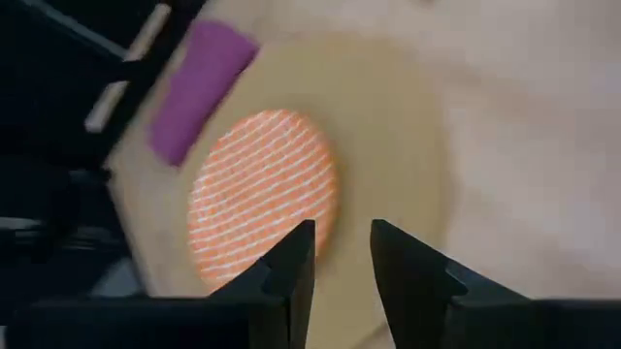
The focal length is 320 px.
the mat seen at (389, 126) camera range: 12.0 inches.
how much farther the point at (137, 178) is than the point at (437, 79): 10.0 inches.
the point at (449, 78)/the point at (530, 237) closer to camera: The point at (530, 237).
farther item, the point at (181, 138) vs the point at (605, 185): The point at (181, 138).
the point at (159, 163) distance to camera: 20.4 inches.
